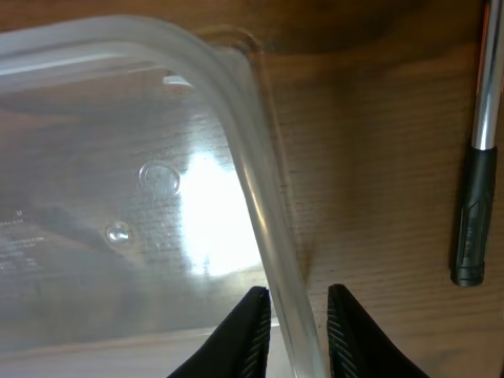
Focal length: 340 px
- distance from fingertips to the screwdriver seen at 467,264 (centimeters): 12.6
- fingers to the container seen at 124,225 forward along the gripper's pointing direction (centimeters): 8.3
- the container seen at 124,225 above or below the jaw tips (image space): above
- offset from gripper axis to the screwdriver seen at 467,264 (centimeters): right 9.2; down 4.0
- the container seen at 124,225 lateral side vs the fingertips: left
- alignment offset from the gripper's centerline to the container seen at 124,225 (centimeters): left 9.0; down 2.2
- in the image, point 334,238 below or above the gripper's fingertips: above
